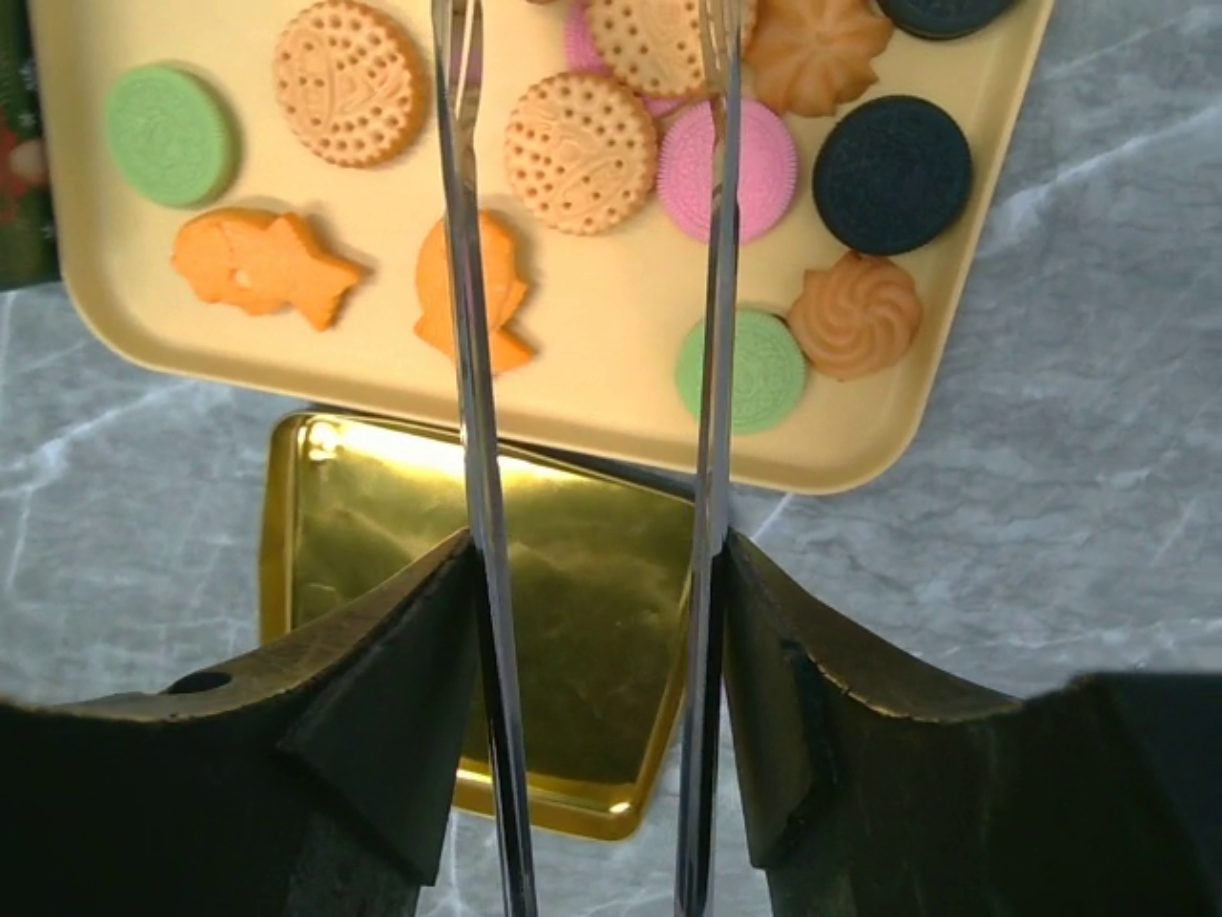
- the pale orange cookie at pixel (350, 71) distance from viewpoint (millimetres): 233
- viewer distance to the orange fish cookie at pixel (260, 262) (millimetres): 254
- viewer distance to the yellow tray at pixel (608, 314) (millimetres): 261
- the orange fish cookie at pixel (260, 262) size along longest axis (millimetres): 61
